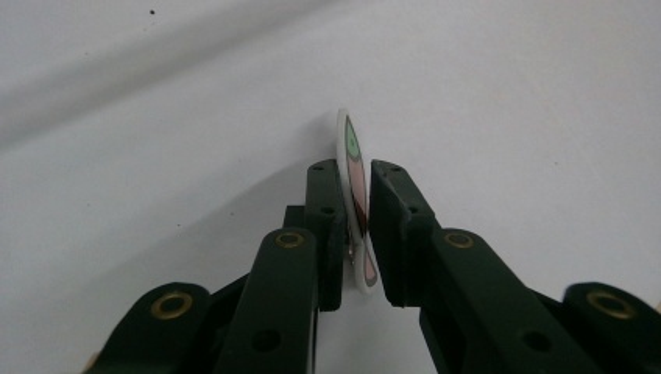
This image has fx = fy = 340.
How far away does the small flat disc near [356, 197] sit from the point where this was shot?
1: 99 mm 2: 448 mm 3: 271 mm 4: 164 mm
1: 99 mm
I'd like the distance from the camera to the spot at pixel [339, 186].
1: 93 mm 2: 42 mm
1: 93 mm
As seen in the photo, which lies farther from the camera: the spot at pixel [641, 279] or the spot at pixel [265, 108]?
1: the spot at pixel [265, 108] 2: the spot at pixel [641, 279]
2: the spot at pixel [641, 279]
what depth is the spot at pixel [113, 125] at
1: 101 mm 2: 190 mm
1: 101 mm
How far back from the lens is the spot at pixel [270, 130]?
1: 61 mm 2: 114 mm 3: 211 mm
2: 114 mm
distance the spot at pixel [339, 186] and the small flat disc near [356, 197]
9 mm
